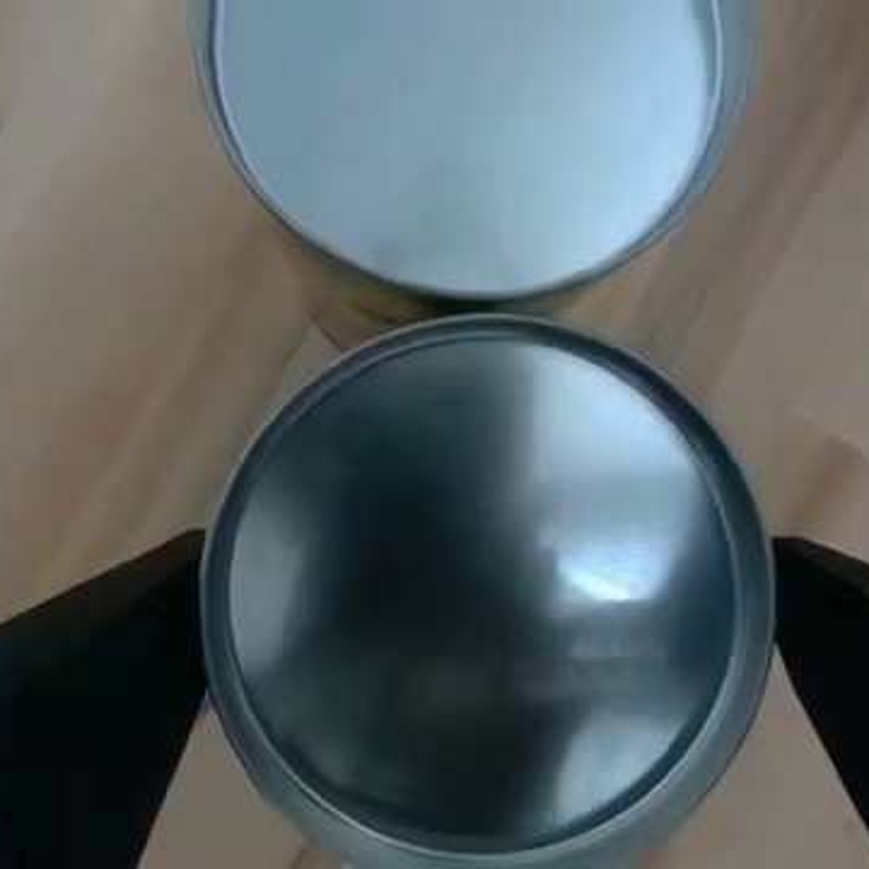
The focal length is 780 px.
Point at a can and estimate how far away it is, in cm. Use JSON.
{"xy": [476, 141], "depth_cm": 8.6}
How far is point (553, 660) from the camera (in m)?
0.087
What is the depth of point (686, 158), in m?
0.088
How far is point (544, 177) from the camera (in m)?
0.087
